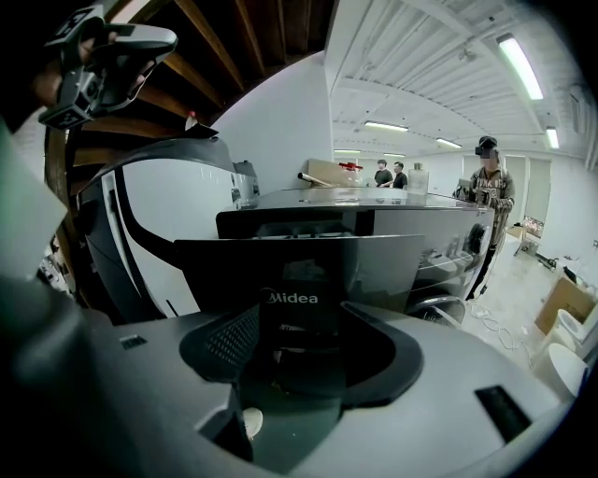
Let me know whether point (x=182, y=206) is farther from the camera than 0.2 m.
Yes
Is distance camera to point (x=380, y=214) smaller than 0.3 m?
Yes
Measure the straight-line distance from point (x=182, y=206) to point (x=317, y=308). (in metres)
0.415 m
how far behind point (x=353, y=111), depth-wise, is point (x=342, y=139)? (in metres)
1.538 m
